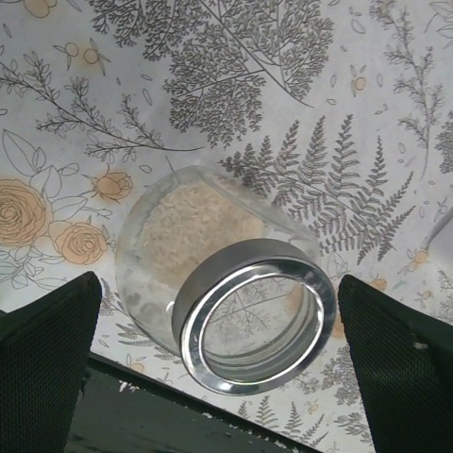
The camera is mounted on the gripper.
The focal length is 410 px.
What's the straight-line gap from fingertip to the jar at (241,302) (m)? 0.018 m.
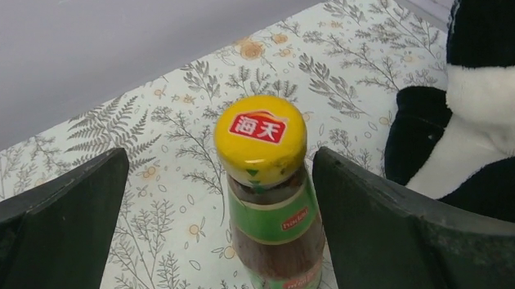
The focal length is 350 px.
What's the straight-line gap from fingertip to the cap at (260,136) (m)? 0.033 m.
